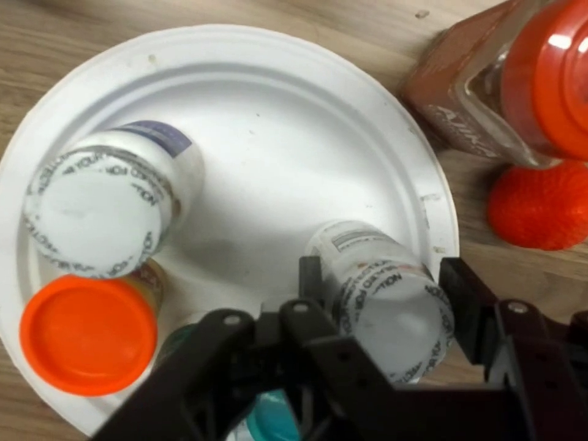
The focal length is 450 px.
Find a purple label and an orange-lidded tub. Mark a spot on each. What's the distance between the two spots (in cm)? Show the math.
Purple label: pixel (96, 214), depth ~ 13.2 cm
Orange-lidded tub: pixel (89, 334), depth ~ 17.7 cm
Difference in the image plane ~ 5.2 cm
Depth difference = 17.7 - 13.2 = 4.5 cm
Total distance = sqrt(difference in the image plane**2 + depth difference**2) = sqrt(5.2**2 + 4.5**2) = 6.9 cm
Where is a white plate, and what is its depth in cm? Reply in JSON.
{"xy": [225, 40], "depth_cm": 18.4}
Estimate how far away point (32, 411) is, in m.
0.244
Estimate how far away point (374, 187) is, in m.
0.215
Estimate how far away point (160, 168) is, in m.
0.154
